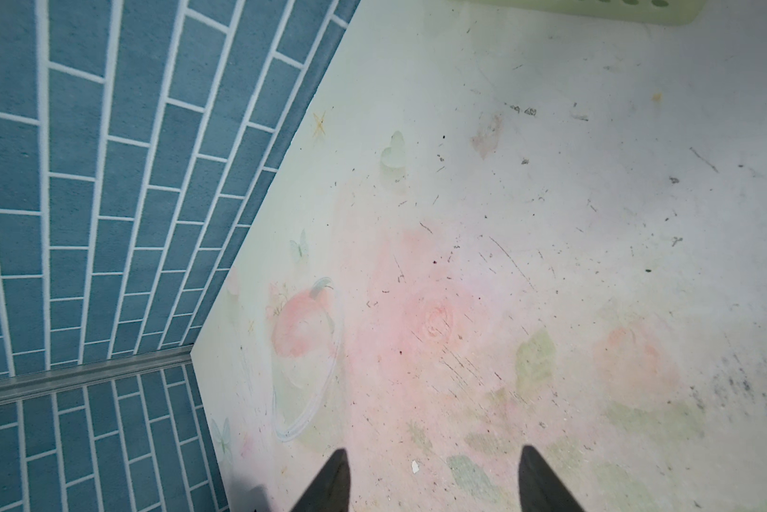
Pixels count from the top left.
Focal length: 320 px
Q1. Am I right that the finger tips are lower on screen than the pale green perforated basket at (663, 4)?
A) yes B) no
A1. A

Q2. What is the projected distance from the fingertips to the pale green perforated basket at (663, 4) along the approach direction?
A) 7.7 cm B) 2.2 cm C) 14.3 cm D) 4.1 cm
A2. C

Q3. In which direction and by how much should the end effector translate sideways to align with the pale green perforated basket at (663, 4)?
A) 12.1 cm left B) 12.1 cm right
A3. B

